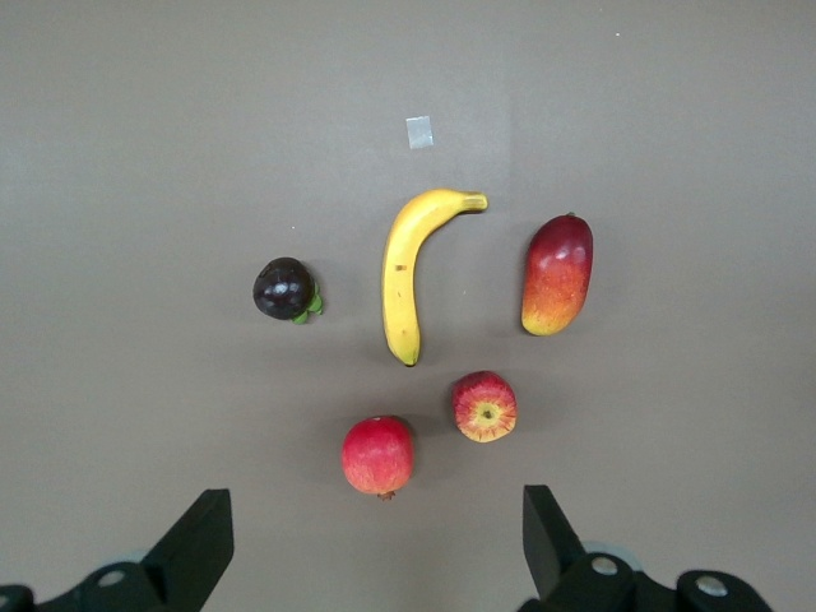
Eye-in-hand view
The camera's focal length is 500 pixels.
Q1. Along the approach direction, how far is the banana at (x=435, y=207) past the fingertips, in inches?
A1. The forward offset of the banana at (x=435, y=207) from the gripper's fingertips along the gripper's pointing direction is 12.9 in.

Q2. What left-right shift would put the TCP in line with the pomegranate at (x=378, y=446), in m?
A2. For the fingers to line up with the pomegranate at (x=378, y=446), the hand should shift 0.024 m left.

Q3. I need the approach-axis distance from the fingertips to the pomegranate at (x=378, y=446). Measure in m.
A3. Projected onto the approach axis, the distance from the fingertips to the pomegranate at (x=378, y=446) comes to 0.319 m.

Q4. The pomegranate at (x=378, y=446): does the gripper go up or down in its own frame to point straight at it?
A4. In the tool frame, pointing straight at the pomegranate at (x=378, y=446) requires the gripper to move down.

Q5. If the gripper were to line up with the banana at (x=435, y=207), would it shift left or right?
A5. To reach the banana at (x=435, y=207), the hand has to go right.

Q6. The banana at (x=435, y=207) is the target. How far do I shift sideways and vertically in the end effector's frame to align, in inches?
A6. The sideways and vertical offset from the gripper's axis to the banana at (x=435, y=207) is 1.3 in right and 5.3 in up.

